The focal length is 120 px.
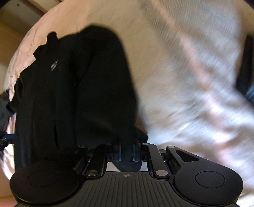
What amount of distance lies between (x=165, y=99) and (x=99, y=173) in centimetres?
19.2

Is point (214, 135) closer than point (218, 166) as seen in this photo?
No

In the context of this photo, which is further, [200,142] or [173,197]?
[200,142]

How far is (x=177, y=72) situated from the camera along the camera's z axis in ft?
0.719

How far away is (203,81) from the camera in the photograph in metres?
0.197

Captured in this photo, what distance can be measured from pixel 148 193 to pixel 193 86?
0.709ft

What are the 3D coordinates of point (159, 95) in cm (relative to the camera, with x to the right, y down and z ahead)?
(5.9, -3.0, 22.5)

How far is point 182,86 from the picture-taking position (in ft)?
0.695

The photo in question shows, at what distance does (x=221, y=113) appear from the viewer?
0.178m

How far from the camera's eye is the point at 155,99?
0.740 ft

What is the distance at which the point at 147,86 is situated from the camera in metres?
0.236

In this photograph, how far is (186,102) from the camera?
0.672 ft

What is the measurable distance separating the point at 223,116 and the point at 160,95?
138 mm

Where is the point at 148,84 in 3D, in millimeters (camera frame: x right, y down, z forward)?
(40, -56, 237)

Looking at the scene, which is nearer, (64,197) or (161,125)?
(64,197)

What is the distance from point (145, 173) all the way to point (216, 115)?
202 mm

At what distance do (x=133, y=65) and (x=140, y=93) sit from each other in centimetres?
7.1

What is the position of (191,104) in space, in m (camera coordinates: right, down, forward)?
(0.119, -0.011, 0.201)

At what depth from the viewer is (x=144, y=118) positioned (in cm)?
22.7

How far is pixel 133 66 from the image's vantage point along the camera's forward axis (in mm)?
256
